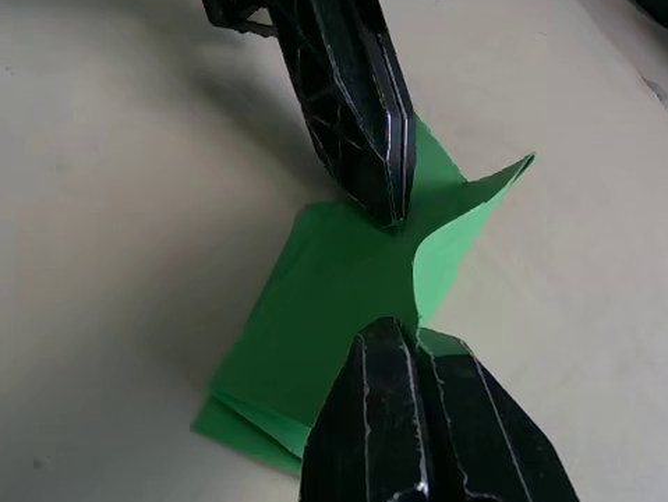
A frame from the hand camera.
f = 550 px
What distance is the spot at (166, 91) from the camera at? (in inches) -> I'd estimate 6.4 in.
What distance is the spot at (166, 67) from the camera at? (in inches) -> I'd estimate 6.6 in.
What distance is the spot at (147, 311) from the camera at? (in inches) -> I'd estimate 4.7 in.
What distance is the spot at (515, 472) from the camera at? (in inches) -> I'd estimate 2.4 in.
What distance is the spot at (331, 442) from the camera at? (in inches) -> I'd estimate 2.5 in.
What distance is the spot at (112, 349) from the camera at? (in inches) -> I'd estimate 4.4 in.
